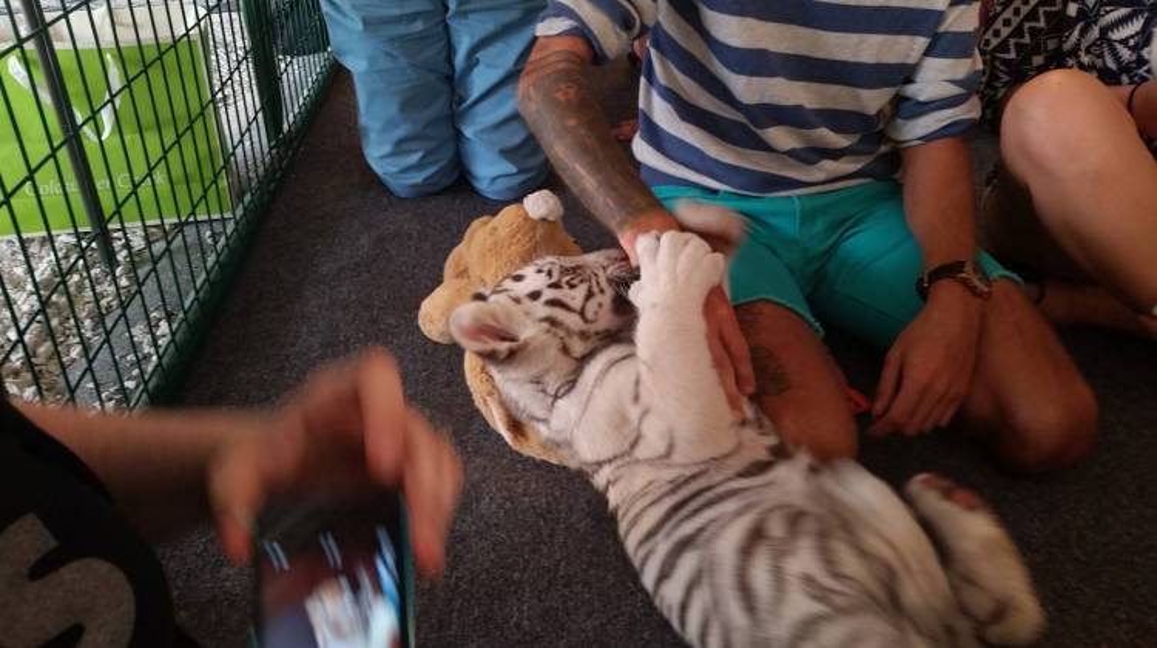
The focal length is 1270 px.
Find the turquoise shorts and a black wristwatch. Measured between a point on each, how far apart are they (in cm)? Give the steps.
Turquoise shorts: at (827, 256), depth ≈ 135.2 cm
Black wristwatch: at (957, 275), depth ≈ 125.0 cm
Difference across the image ≈ 11.0 cm
Depth difference = 135.2 − 125.0 = 10.2 cm
Straight-line distance = √(difference across the image² + depth difference²) = √(11.0² + 10.2²) = 15.0 cm
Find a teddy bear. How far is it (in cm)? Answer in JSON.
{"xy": [486, 270], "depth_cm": 135.9}
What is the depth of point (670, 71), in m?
1.284
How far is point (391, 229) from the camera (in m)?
1.753
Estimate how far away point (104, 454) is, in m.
0.828
